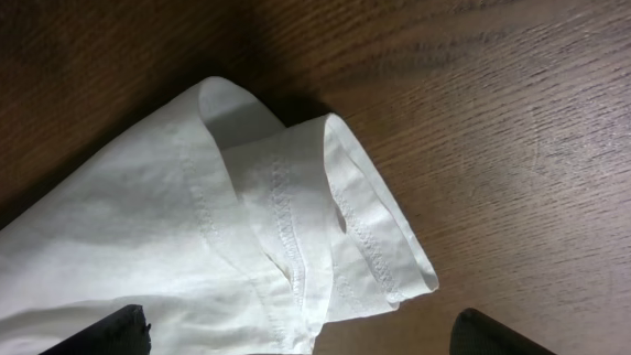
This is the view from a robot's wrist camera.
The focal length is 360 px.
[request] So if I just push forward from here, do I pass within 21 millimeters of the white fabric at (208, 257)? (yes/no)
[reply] no
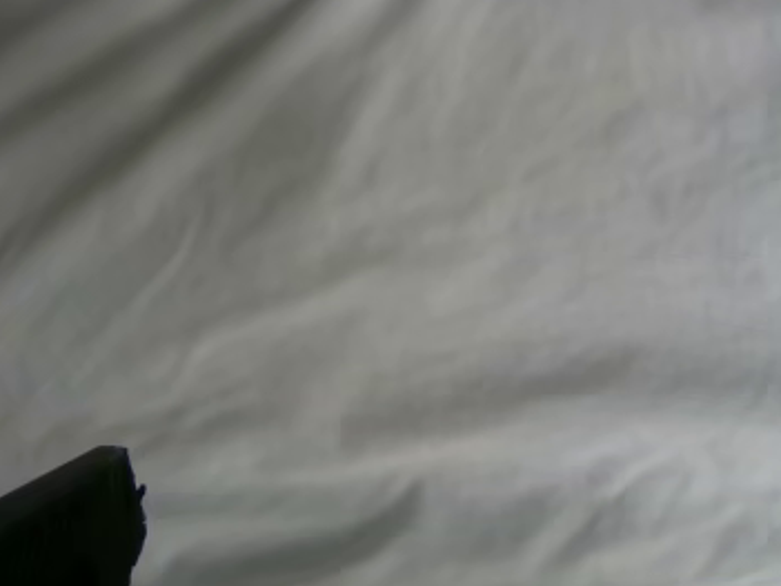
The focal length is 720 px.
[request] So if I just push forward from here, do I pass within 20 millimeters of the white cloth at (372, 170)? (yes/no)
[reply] no
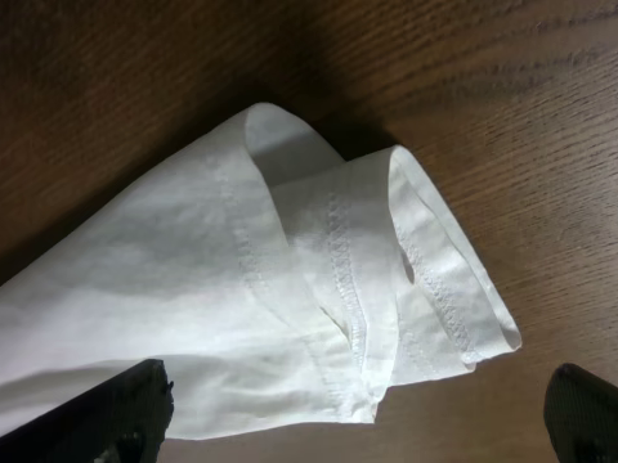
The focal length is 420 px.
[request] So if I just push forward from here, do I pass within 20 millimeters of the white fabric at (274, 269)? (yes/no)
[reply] no
